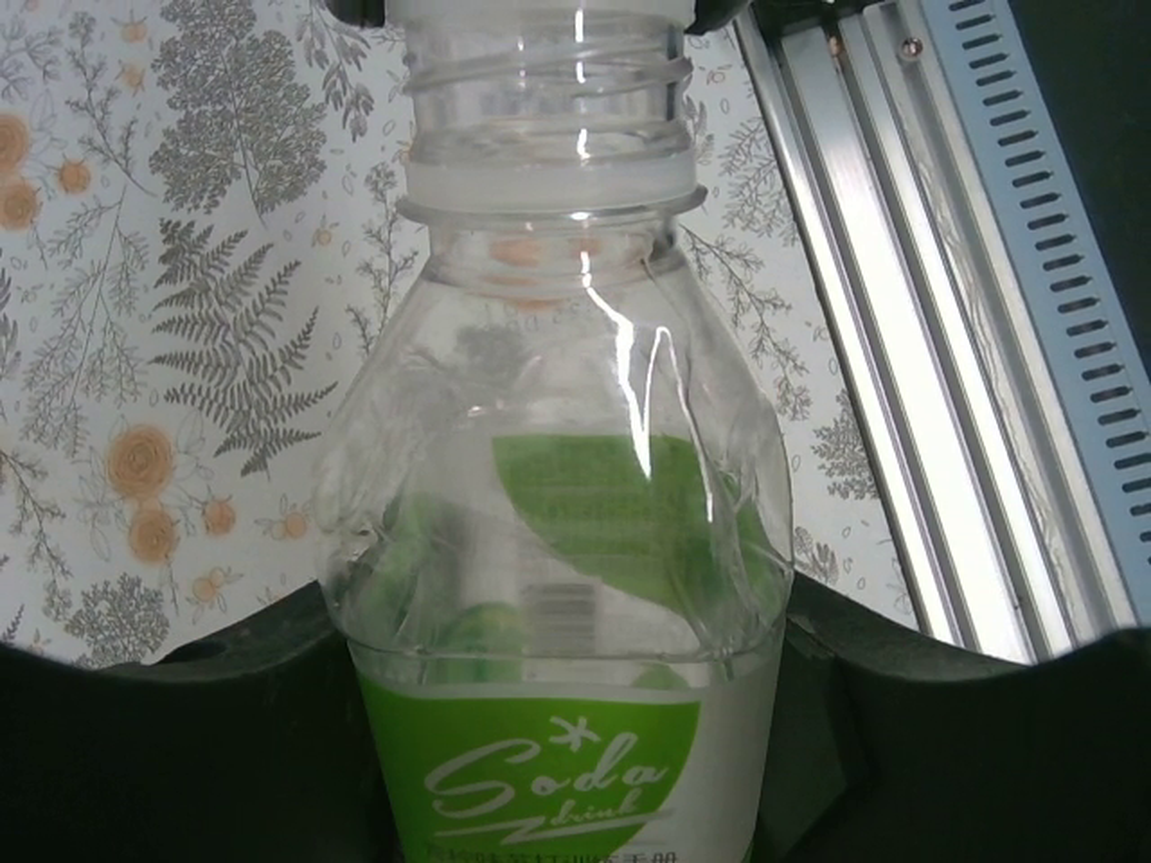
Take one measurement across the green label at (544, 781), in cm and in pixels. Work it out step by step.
True size ≈ 3.4 cm
Edges: (384, 770), (671, 790)
Size in pixels = √((671 - 384)² + (790 - 770)²) = 288 px
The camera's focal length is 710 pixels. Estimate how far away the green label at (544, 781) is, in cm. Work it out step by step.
Depth = focal length · true size / size in pixels = 710 · 3.4 / 288 = 8.4 cm
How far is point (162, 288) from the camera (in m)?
0.392
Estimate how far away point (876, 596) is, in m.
0.332
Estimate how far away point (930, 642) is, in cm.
7.8
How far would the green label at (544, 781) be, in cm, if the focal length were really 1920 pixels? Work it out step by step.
Depth = focal length · true size / size in pixels = 1920 · 3.4 / 288 = 22.7 cm
